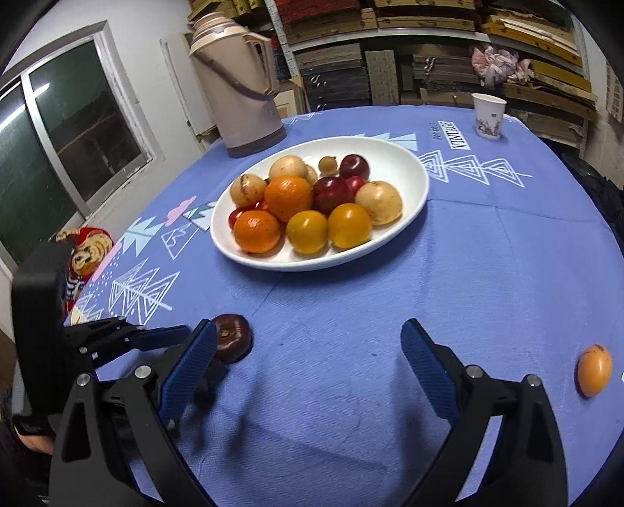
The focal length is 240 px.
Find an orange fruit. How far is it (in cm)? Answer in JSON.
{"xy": [287, 194], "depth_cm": 21.4}
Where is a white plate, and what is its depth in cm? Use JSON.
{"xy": [393, 164], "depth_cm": 28.0}
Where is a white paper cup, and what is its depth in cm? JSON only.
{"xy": [488, 108], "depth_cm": 27.9}
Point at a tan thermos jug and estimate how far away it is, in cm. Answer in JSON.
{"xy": [239, 83], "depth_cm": 37.9}
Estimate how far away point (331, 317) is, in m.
0.181
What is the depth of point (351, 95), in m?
1.161
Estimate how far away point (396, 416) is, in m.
0.117
